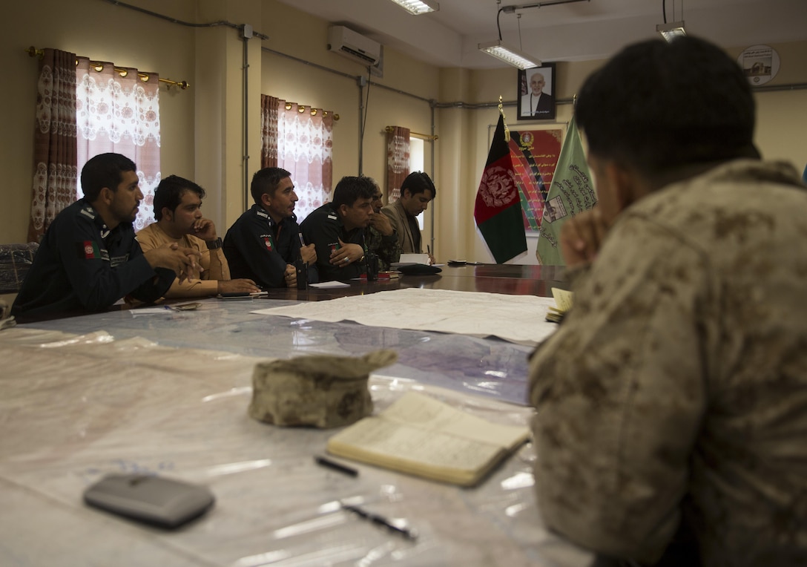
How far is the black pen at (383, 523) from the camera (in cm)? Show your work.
Opposite edges: (341, 502), (416, 537)
Physical size across the view: about 9.5 cm
Apparent size = sqrt((416 - 341)^2 + (537 - 502)^2) = 83 px
Focal length: about 690 px
Depth = focal length * physical size / apparent size = 690 * 9.5 / 83 = 79.0 cm
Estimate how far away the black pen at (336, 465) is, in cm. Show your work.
Opposite edges: (313, 457), (358, 474)
Physical size across the view: about 6.6 cm
Apparent size = sqrt((358 - 313)^2 + (474 - 457)^2) = 48 px
Depth = focal length * physical size / apparent size = 690 * 6.6 / 48 = 94.9 cm
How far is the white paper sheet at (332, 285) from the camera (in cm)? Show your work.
Opposite edges: (309, 286), (348, 283)
Physical size across the view: about 19.0 cm
Apparent size = sqrt((348 - 309)^2 + (286 - 283)^2) = 39 px
Depth = focal length * physical size / apparent size = 690 * 19.0 / 39 = 336.2 cm
